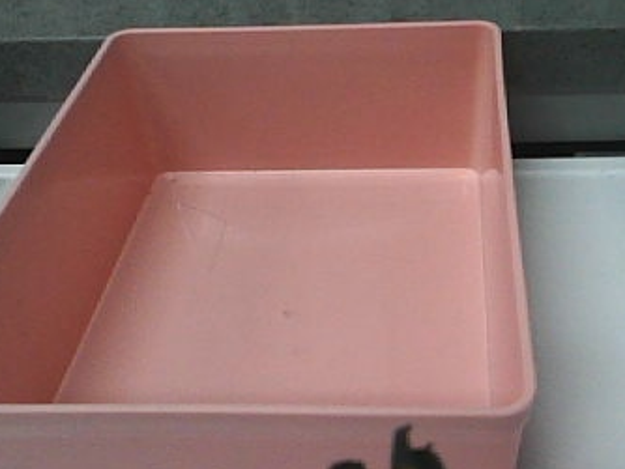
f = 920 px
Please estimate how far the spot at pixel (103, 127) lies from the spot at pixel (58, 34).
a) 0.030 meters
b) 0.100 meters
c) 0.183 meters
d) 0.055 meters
b)
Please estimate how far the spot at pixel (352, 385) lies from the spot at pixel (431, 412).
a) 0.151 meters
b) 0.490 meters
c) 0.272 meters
a)
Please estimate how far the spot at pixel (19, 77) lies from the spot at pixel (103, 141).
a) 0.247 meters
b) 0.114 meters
b)
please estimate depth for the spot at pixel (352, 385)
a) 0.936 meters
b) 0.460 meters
b)
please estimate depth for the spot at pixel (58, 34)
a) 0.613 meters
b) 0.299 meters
a)
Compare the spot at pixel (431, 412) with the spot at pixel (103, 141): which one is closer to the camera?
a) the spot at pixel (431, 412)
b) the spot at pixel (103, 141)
a)
